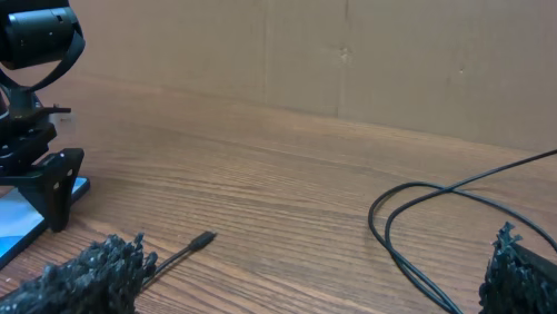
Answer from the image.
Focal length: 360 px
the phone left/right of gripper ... Left.
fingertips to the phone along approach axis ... 0.207 m.
